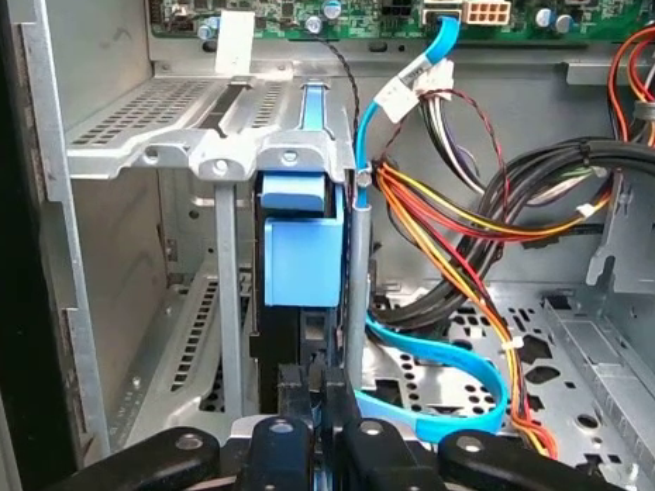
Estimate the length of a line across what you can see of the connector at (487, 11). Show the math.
Actual size ≈ 2.1 cm
Edges: (464, 11), (510, 11)
Size in pixels = 510 − 464 = 46 px
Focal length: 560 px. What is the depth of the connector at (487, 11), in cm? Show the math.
Depth = focal length × actual size / size in pixels = 560 × 2.1 / 46 = 25.6 cm
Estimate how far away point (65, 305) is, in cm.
15.3
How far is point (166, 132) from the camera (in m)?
0.17
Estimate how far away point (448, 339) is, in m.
0.29
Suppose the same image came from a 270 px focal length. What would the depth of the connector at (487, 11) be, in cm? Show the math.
Depth = focal length × actual size / size in pixels = 270 × 2.1 / 46 = 12.3 cm
